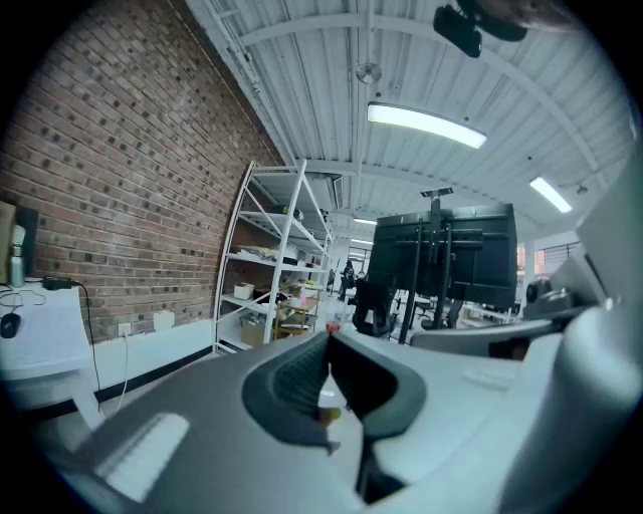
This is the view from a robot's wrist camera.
**What depth would a depth sensor at the camera report for the spot at pixel (327, 176), in meters?**
Somewhere near 2.42 m.

**Under 0.86 m from the camera, the spot at pixel (318, 145)? (Y/N)**
N

**So how far away from us is the spot at pixel (211, 157) in this picture, in meters?**
Depth: 0.91 m.

